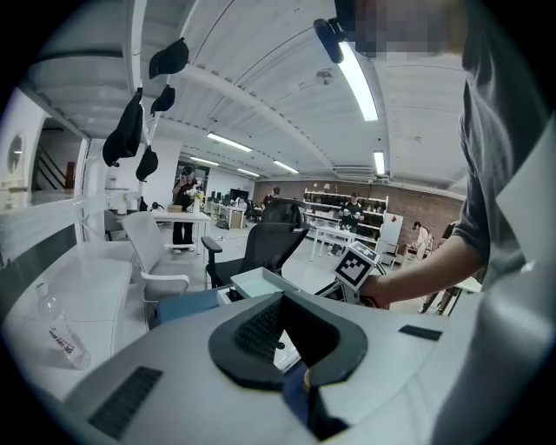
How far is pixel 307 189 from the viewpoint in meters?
4.810

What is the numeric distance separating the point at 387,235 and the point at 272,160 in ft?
15.066

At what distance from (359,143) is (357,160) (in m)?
0.931

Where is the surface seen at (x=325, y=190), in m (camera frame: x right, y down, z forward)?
(1.658, -1.219, 4.543)

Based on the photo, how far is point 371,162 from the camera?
321.5cm

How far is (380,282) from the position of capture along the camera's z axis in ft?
0.682

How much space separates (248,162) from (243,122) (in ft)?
8.312

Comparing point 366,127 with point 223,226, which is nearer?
point 366,127

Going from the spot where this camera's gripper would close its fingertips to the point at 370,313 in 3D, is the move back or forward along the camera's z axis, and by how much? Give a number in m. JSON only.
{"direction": "back", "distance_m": 0.054}

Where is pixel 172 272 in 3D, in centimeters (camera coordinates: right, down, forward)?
(-85.9, 38.7, 84.5)

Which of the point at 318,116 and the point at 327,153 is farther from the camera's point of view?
the point at 327,153

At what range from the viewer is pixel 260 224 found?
1.895 ft

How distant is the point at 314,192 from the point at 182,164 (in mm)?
5446

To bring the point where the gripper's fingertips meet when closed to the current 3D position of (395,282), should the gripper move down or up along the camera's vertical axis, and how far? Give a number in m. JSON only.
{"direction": "down", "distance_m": 0.061}

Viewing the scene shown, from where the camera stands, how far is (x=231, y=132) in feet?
10.070

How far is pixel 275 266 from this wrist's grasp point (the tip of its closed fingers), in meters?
0.924

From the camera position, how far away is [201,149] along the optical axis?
4420 millimetres

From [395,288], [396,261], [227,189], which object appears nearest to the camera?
[395,288]

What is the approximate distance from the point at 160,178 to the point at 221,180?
2350mm

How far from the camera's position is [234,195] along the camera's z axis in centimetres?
495.9

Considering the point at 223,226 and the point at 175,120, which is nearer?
the point at 175,120

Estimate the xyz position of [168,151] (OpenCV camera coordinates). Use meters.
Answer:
(-3.581, -2.356, 3.174)

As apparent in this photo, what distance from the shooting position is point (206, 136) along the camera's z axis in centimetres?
311.3

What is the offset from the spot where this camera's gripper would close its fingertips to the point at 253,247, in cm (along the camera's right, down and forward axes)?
(-13.6, 5.9, 51.4)

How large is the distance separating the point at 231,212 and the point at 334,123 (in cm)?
382.5

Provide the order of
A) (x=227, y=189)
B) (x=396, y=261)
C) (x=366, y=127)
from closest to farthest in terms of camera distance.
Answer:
(x=366, y=127) < (x=396, y=261) < (x=227, y=189)

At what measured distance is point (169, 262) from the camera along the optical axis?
96.4 centimetres
